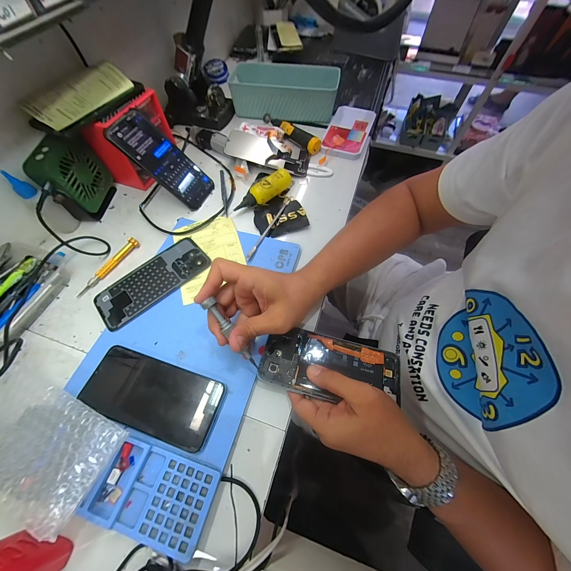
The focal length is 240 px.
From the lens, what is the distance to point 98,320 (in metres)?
0.352

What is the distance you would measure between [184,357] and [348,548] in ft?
2.985

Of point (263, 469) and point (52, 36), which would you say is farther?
point (52, 36)

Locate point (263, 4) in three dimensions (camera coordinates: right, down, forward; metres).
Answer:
(-0.074, -0.946, 0.824)

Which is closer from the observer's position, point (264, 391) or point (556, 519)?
point (556, 519)

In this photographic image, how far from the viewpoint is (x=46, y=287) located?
0.355 m

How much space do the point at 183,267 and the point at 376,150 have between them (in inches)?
54.21

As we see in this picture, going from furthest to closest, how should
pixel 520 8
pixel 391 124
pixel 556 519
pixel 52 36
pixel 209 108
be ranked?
pixel 391 124
pixel 520 8
pixel 209 108
pixel 52 36
pixel 556 519

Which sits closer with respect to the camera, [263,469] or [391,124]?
[263,469]

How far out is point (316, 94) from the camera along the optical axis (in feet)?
1.726

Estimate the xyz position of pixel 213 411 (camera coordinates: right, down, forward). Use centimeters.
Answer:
(-8.4, 14.6, 28.4)

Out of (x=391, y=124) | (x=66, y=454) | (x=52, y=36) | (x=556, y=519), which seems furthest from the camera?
(x=391, y=124)

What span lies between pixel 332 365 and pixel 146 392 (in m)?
0.224

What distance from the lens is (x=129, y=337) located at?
1.081 ft

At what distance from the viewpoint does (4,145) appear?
0.350 m

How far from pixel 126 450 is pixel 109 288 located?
0.225m

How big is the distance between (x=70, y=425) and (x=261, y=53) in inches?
39.08

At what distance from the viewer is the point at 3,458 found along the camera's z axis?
234 mm

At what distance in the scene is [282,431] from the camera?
285 millimetres

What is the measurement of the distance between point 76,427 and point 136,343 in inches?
4.12

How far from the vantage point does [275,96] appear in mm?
544

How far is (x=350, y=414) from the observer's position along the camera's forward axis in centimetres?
24.6

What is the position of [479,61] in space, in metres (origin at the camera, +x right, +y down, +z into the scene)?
(0.884, -1.020, 1.118)
